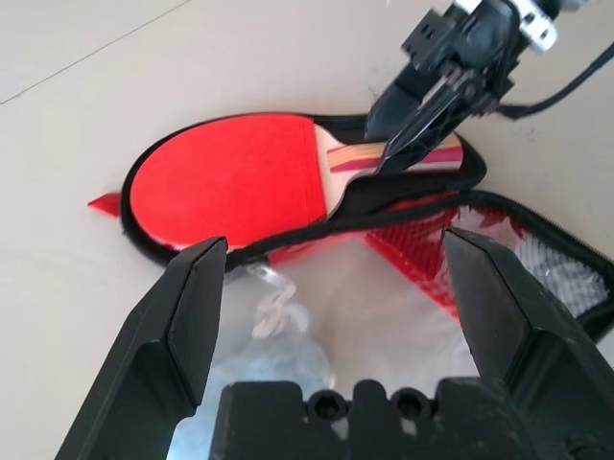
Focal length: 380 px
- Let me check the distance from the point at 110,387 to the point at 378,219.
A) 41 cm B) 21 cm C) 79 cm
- B) 21 cm
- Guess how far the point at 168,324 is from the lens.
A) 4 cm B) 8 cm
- B) 8 cm
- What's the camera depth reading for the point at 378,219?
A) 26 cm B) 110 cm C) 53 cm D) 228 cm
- A) 26 cm
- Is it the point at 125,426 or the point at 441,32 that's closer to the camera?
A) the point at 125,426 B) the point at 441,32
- A) the point at 125,426
